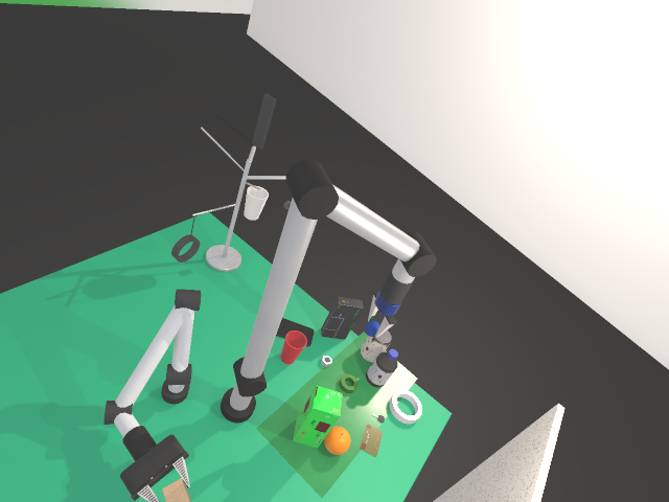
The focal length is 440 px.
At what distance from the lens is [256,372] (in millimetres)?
1071

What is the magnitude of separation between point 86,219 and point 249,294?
1.402 m

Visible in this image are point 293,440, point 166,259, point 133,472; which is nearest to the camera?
point 133,472

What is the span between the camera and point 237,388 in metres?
1.130

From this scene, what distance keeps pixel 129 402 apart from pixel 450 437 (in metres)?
1.654

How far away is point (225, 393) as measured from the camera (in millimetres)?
1205

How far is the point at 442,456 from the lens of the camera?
208.3 cm

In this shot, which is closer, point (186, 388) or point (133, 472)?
point (133, 472)

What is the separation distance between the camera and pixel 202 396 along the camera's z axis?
121.1 centimetres

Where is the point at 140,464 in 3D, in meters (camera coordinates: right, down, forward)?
(-0.420, 0.463, 0.952)

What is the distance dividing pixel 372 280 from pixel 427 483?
124.4cm

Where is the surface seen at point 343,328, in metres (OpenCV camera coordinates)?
(0.030, 0.265, 1.497)

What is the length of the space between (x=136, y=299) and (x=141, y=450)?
1.733 ft

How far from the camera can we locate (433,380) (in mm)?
2412

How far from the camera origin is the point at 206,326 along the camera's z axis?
138.2 cm

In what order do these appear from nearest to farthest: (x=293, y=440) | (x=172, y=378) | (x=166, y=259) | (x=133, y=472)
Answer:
(x=133, y=472) → (x=172, y=378) → (x=293, y=440) → (x=166, y=259)

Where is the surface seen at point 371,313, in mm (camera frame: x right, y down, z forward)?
(99, 165, 1168)

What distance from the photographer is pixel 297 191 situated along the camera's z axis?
0.720 metres

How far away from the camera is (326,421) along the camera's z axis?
112.8 centimetres

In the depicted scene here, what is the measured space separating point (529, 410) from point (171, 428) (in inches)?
82.59

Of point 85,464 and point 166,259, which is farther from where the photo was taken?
point 166,259

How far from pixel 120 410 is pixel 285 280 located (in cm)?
53.7

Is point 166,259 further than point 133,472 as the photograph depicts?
Yes
